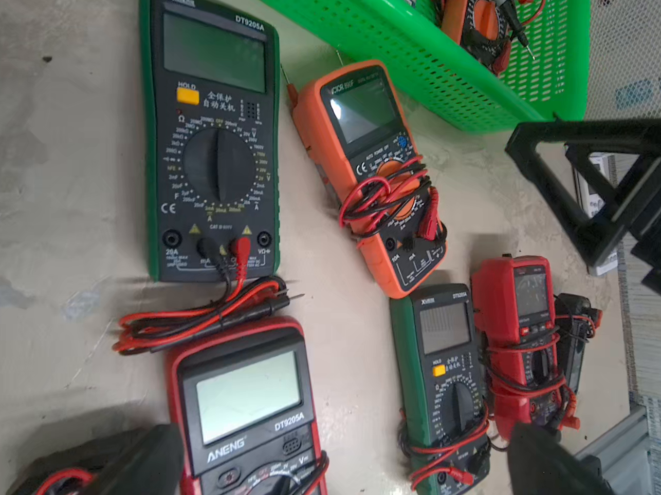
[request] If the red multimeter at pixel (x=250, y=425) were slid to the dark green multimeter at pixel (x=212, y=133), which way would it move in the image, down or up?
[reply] Up
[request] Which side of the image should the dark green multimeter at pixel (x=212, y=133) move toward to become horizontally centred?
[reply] Right
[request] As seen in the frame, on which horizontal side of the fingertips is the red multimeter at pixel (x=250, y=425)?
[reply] Left
